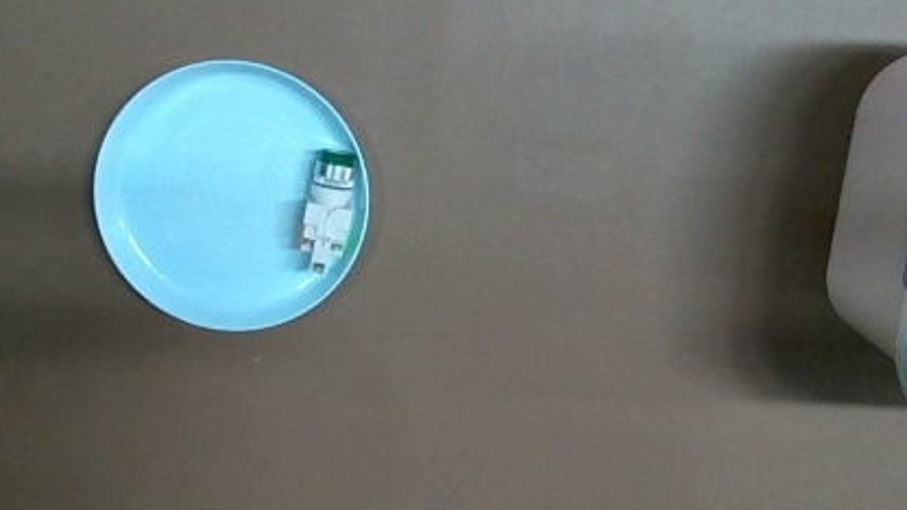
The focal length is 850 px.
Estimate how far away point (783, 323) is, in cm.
60.4
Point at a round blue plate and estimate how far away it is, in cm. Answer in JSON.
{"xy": [203, 168], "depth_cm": 57.7}
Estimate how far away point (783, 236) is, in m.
0.589
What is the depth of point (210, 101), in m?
0.567
